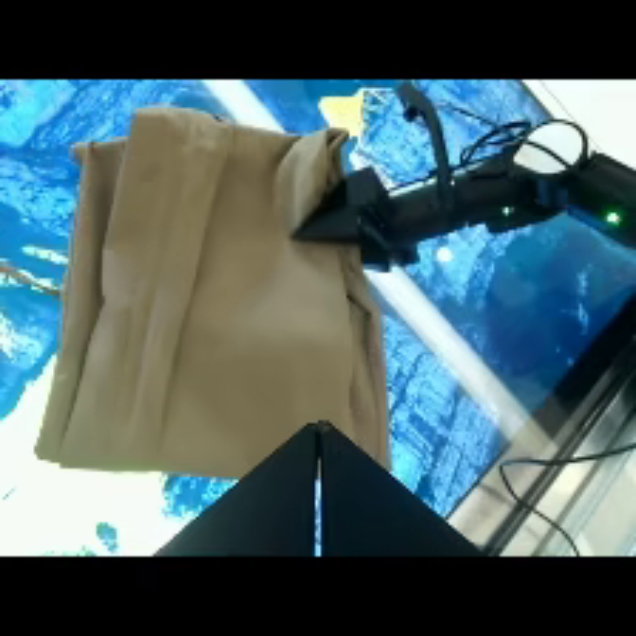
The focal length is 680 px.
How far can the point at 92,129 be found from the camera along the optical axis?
68.0 centimetres

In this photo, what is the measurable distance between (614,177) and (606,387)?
37.9 cm

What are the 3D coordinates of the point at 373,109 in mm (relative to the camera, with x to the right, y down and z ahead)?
(94, -270, 833)

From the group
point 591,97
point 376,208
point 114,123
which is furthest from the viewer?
point 591,97

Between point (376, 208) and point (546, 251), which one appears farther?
point (546, 251)

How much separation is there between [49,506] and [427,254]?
476 mm

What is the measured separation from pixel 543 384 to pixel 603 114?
0.484m

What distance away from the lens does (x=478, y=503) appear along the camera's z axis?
673 mm

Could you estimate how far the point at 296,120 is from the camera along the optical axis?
30.76 inches

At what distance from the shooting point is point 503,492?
2.261ft

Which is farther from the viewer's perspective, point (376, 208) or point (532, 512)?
point (532, 512)

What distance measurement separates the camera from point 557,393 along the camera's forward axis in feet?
2.517

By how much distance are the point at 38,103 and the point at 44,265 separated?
178 mm

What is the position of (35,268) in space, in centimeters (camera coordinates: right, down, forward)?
(-23.0, -5.4, 60.3)

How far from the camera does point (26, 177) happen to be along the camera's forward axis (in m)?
0.634

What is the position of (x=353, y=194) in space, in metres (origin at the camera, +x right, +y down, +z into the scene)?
(0.042, -0.099, 0.498)

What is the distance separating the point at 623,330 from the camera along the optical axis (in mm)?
844

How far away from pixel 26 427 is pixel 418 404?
0.370 m

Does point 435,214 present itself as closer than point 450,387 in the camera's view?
Yes

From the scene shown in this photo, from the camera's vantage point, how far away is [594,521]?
28.08 inches

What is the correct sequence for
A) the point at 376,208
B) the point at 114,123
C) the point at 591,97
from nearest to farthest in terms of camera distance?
1. the point at 376,208
2. the point at 114,123
3. the point at 591,97

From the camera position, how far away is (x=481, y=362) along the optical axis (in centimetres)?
74.3

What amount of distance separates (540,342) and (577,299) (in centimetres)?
9.5
